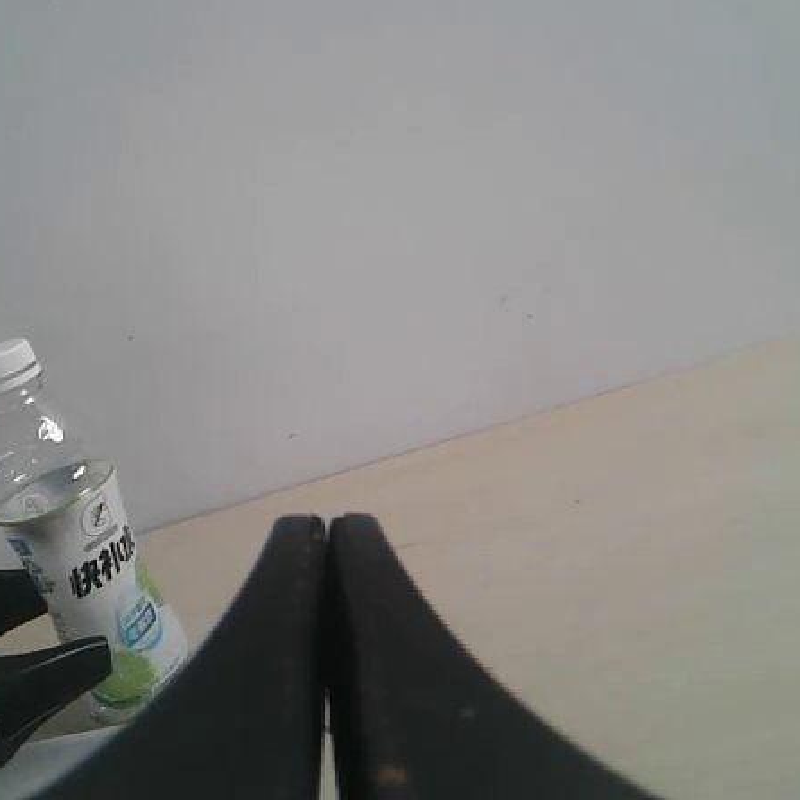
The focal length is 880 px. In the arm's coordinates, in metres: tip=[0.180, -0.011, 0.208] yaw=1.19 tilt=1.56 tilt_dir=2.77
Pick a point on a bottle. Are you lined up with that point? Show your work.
Bottle: at (90, 594)
Spot straight below the gripper: below the image
Offset right in the image: about -0.188 m
Offset up in the image: about 0.293 m
Image right, in the arm's axes = (cos(yaw), sin(yaw)) = (cos(1.19), sin(1.19)) = (0.372, 0.928)
Image up, in the arm's axes = (-sin(yaw), cos(yaw)) = (-0.928, 0.372)
Move = offset right * image right + offset up * image up = -0.188 * (0.372, 0.928) + 0.293 * (-0.928, 0.372) = (-0.342, -0.065) m
Target = tip + move = (0.180, -0.011) + (-0.342, -0.065) = (-0.162, -0.076) m
Distance to move = sqrt((-0.342)^2 + (-0.065)^2) = 0.348 m
Lined up (within 0.02 m)? 0.348 >= 0.02, so no
